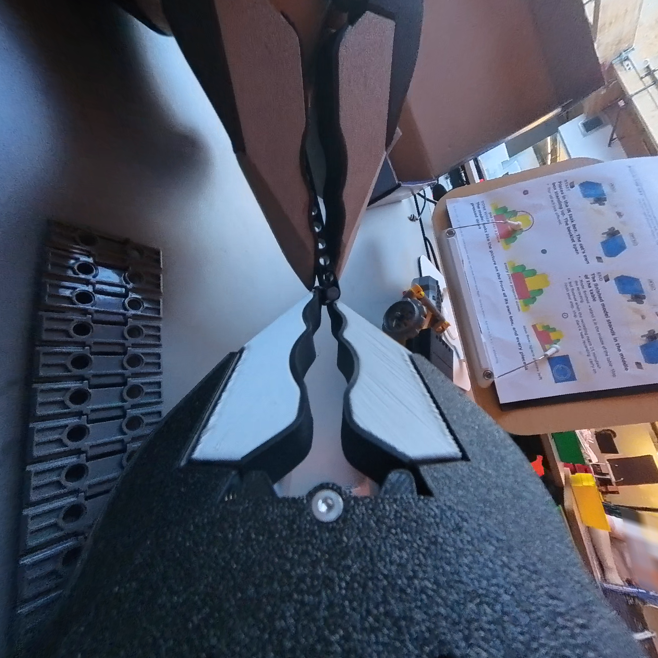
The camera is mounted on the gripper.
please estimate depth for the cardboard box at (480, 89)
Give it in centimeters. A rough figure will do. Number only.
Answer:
44
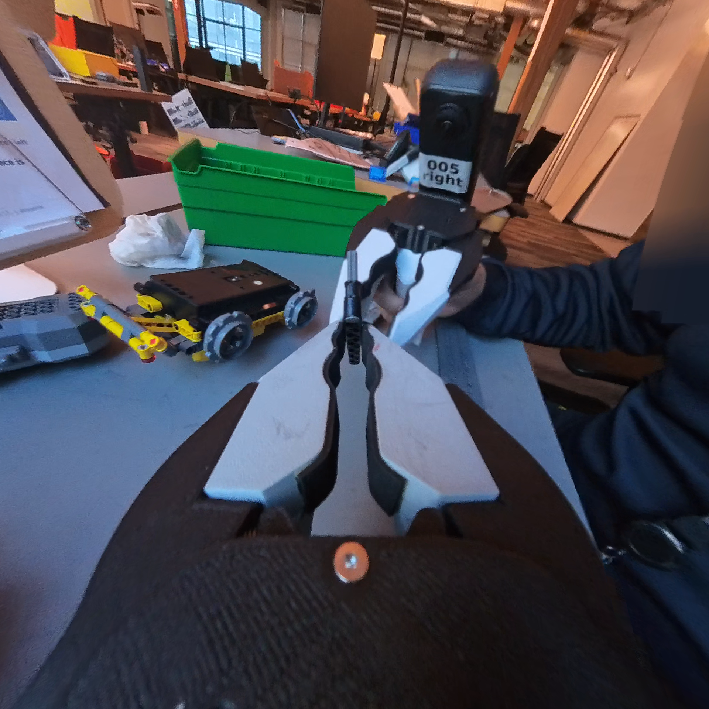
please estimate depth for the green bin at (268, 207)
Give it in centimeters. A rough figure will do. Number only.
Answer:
41
